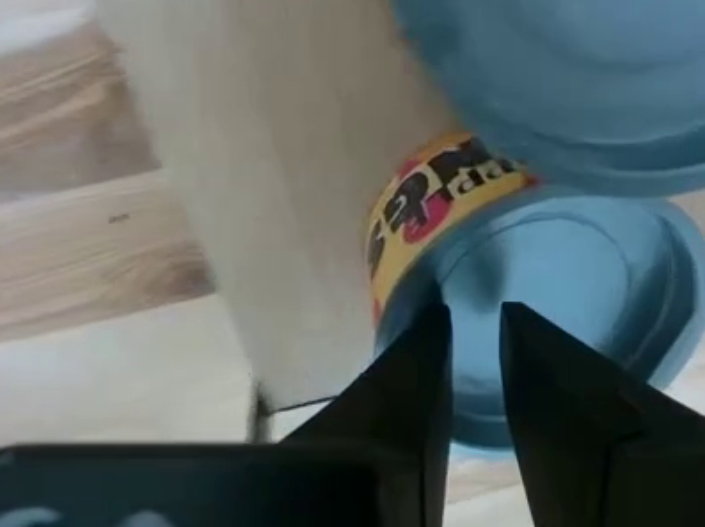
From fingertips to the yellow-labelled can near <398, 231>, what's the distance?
around 2.4 centimeters

